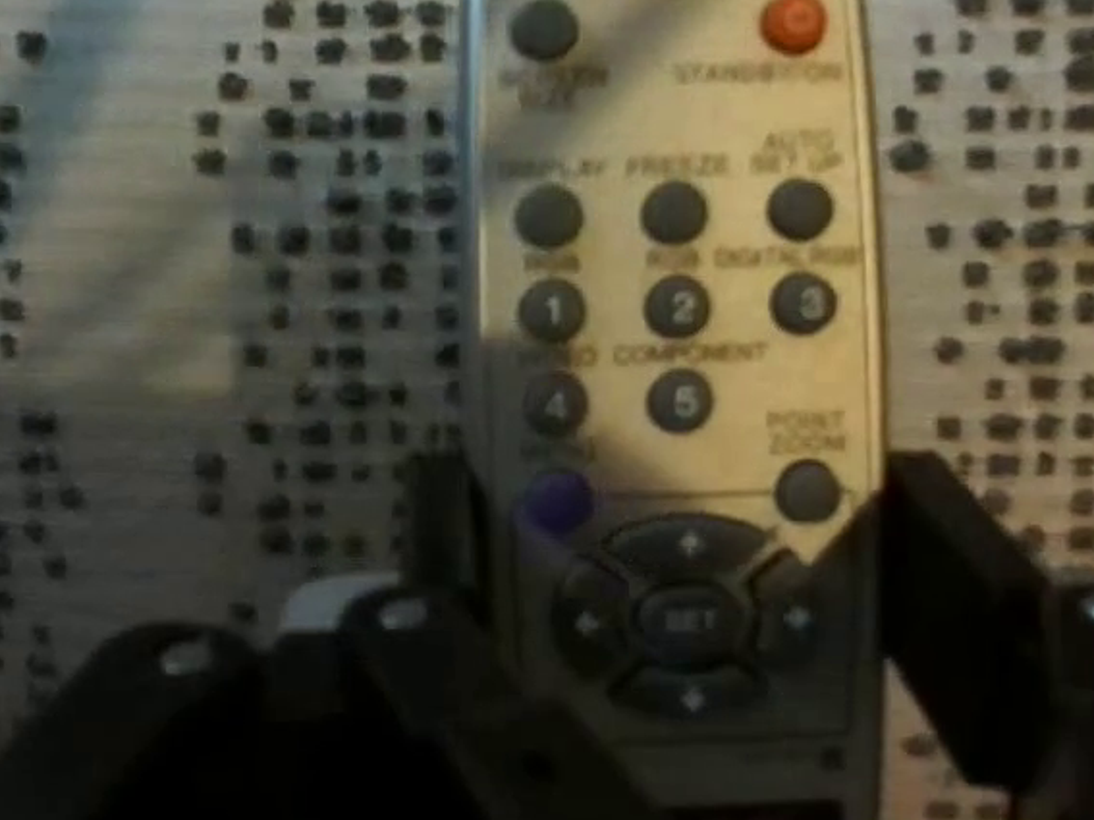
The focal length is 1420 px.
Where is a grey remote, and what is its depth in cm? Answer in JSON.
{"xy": [674, 157], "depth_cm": 15.5}
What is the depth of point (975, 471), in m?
0.246
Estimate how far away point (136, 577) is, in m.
0.257
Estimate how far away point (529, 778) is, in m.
0.095
